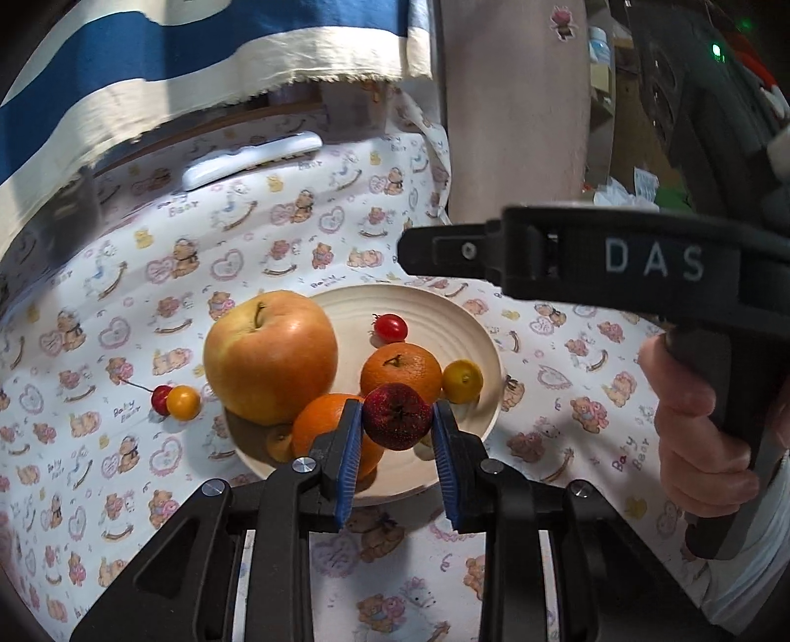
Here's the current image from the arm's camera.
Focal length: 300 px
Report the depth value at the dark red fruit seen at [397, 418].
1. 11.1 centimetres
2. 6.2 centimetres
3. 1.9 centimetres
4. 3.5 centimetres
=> 1
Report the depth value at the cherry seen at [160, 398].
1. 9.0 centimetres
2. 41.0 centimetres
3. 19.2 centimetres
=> 3
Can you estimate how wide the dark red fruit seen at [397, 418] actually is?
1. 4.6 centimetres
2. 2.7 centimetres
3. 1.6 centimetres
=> 2
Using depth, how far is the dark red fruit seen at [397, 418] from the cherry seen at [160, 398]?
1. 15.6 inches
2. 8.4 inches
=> 2
